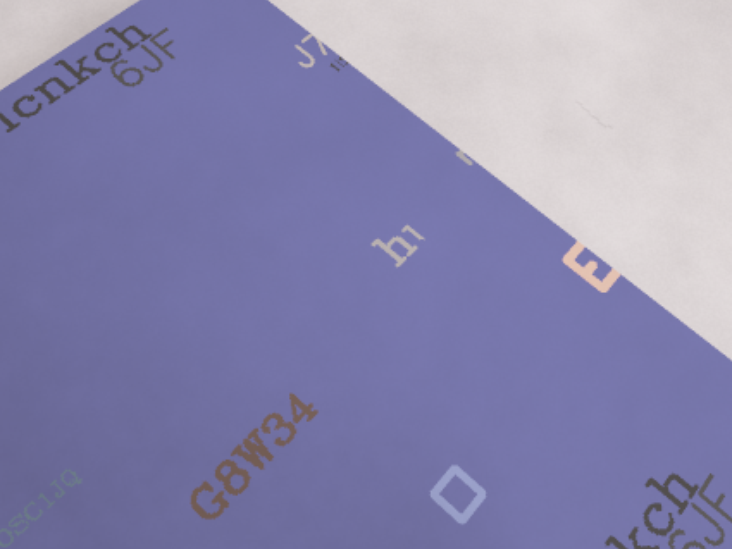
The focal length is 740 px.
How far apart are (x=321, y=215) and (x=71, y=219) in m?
0.054

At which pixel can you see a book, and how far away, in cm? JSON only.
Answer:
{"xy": [312, 405], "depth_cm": 15.0}

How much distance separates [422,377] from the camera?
15.4 cm

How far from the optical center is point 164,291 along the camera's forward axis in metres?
0.158

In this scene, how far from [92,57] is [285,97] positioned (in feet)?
0.157

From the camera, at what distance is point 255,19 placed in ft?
0.629

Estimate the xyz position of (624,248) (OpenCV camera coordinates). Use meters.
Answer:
(0.068, -0.007, 0.190)

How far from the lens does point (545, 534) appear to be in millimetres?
143

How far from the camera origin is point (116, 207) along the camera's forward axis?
0.545ft

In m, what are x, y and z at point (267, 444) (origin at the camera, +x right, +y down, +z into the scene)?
(-0.019, 0.034, 0.146)

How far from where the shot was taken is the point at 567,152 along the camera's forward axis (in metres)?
0.202

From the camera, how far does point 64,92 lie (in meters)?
0.178

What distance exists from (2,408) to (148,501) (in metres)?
0.034

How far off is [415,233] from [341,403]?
43mm

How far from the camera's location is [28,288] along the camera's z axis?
15.7 centimetres
